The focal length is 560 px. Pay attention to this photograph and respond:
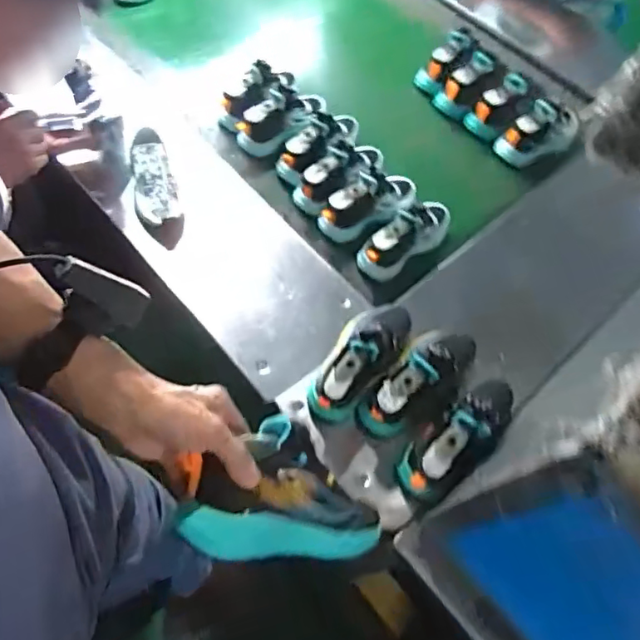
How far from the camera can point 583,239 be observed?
1.037 meters

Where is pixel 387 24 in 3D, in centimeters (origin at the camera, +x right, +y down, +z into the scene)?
(16.8, -74.5, 137.5)

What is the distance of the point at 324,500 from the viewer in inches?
20.61

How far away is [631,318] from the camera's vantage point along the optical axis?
0.980m

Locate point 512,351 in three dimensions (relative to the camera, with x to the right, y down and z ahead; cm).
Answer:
(31.1, 4.7, 96.4)

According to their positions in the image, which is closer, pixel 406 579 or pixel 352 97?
pixel 352 97

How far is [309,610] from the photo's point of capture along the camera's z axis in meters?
1.478

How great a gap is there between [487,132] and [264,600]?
1248mm

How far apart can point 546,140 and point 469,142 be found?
0.495 feet

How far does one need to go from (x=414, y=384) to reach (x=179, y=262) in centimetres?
47.1

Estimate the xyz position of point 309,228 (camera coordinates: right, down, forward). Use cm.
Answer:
(-2.2, -16.9, 101.7)

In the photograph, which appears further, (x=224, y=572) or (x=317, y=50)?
(x=224, y=572)

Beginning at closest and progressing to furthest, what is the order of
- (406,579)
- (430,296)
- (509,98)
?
(430,296), (509,98), (406,579)

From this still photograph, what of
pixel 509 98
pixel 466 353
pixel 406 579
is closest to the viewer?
pixel 466 353

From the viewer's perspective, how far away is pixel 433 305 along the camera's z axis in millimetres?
994

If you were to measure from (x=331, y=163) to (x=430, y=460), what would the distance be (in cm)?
52.9

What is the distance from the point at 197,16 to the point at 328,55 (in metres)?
0.385

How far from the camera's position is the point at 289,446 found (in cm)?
52.6

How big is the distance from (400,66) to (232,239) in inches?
25.81

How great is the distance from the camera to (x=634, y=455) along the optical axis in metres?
0.430

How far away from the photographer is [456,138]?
1234 mm

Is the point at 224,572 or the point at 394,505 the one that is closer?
the point at 394,505

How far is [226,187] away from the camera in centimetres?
105.3
